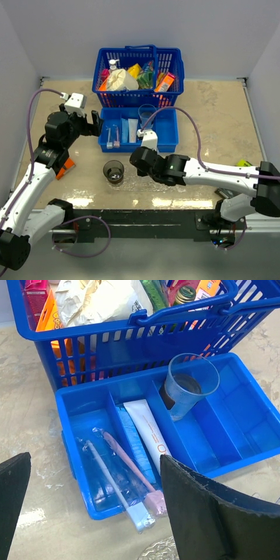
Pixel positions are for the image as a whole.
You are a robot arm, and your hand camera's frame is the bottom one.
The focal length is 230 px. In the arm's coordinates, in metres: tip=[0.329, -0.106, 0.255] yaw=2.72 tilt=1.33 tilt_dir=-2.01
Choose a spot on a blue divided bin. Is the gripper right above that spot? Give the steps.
Blue divided bin: pixel (109, 391)
Spot straight below the gripper: (89, 499)
Gap right in the image ≈ 0.027 m
Gap up in the image ≈ 0.179 m
Image right, in the arm's axes = (cos(yaw), sin(yaw)) = (cos(2.72), sin(2.72)) = (-0.912, 0.409)
Image up, in the arm's axes = (-sin(yaw), cos(yaw)) = (-0.409, -0.912)
Move = gap right × image right + gap up × image up = 0.027 × (-0.912, 0.409) + 0.179 × (-0.409, -0.912) = (-0.098, -0.152) m
New position = tip + move = (0.329, -0.106) + (-0.098, -0.152) = (0.231, -0.258) m
Distance to move = √((-0.098)² + (-0.152)²) = 0.181 m
Lined up (within 0.02 m)? 0.181 ≥ 0.02, so no
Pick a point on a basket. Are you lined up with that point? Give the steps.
Basket: pixel (109, 350)
Spot straight below the gripper: (89, 499)
Gap right in the image ≈ 0.021 m
Gap up in the image ≈ 0.191 m
Image right, in the arm's axes = (cos(yaw), sin(yaw)) = (cos(2.72), sin(2.72)) = (-0.912, 0.409)
Image up, in the arm's axes = (-sin(yaw), cos(yaw)) = (-0.409, -0.912)
Move = gap right × image right + gap up × image up = 0.021 × (-0.912, 0.409) + 0.191 × (-0.409, -0.912) = (-0.097, -0.166) m
New position = tip + move = (0.329, -0.106) + (-0.097, -0.166) = (0.232, -0.272) m
Distance to move = √((-0.097)² + (-0.166)²) = 0.192 m
Lined up (within 0.02 m)? 0.192 ≥ 0.02, so no
